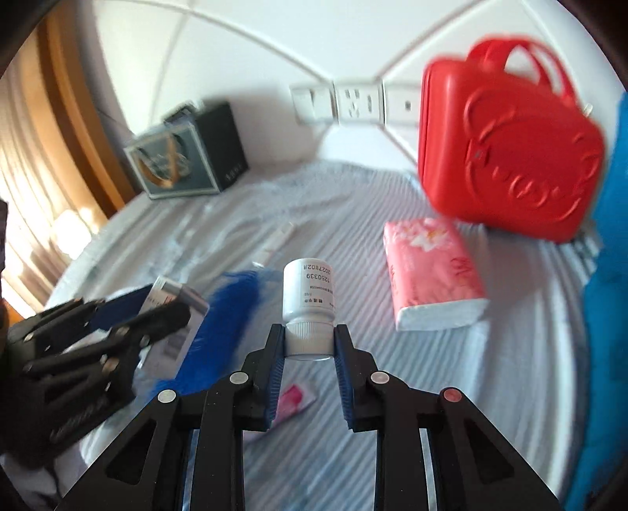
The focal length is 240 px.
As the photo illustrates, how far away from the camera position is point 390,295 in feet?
0.843

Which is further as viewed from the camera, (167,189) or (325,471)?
(167,189)

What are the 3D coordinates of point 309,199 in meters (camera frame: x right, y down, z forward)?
(0.001, -0.114, 0.397)

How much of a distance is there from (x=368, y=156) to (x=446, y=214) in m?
0.208

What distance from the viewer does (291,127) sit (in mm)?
426

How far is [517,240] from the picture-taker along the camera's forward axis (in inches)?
10.47

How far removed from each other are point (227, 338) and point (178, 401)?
192 mm

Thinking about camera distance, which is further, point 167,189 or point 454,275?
point 167,189

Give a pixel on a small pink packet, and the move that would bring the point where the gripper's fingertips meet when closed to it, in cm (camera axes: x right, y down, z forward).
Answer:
[293, 403], offset (-1.5, 8.6, 6.7)

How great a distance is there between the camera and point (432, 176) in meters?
0.276

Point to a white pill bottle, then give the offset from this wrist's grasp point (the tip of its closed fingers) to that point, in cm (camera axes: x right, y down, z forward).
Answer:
[307, 293], offset (-0.2, -2.4, -1.1)

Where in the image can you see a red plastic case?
(506, 157)

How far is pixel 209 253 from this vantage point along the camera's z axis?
0.345 meters

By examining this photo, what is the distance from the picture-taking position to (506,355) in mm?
179

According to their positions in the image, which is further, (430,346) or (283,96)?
(283,96)

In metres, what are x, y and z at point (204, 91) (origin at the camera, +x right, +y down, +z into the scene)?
(-0.228, -0.385, 0.391)

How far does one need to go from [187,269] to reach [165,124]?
12.24 inches

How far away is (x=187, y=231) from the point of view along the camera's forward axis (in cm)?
40.1

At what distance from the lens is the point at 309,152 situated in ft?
1.514

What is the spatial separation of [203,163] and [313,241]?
281 mm
